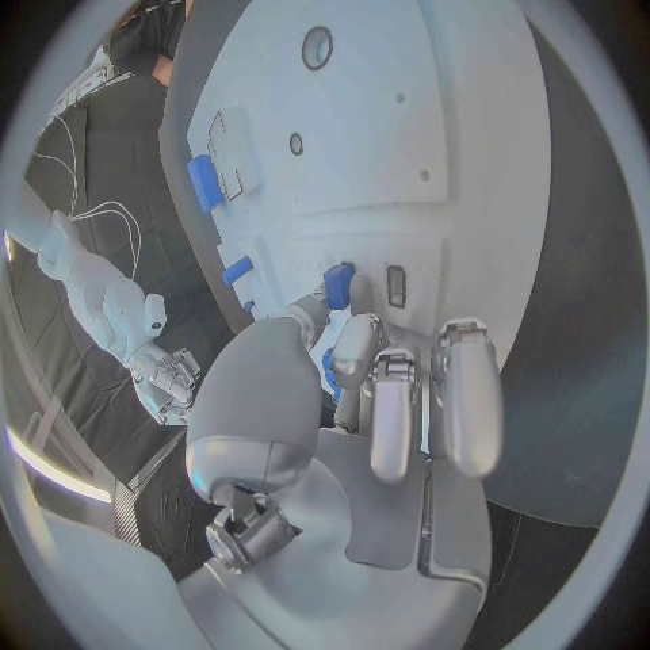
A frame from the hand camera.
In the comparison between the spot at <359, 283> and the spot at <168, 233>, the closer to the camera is the spot at <359, 283>.
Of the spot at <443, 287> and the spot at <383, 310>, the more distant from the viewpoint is the spot at <383, 310>.
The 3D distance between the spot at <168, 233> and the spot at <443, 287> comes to 114 cm.
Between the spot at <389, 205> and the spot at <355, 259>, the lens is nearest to the spot at <389, 205>.
